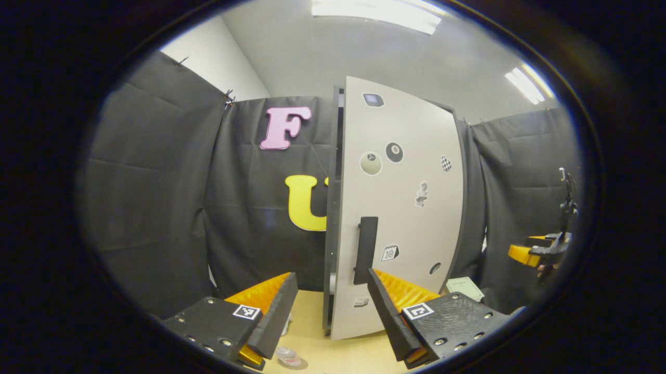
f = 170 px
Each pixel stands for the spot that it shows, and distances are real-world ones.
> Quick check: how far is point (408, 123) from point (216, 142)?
approximately 106.5 centimetres
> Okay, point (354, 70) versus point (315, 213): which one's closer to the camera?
point (315, 213)
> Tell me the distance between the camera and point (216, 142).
approximately 84.1 centimetres
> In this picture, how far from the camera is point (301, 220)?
approximately 83.9 centimetres
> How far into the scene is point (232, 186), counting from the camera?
approximately 83.2 centimetres
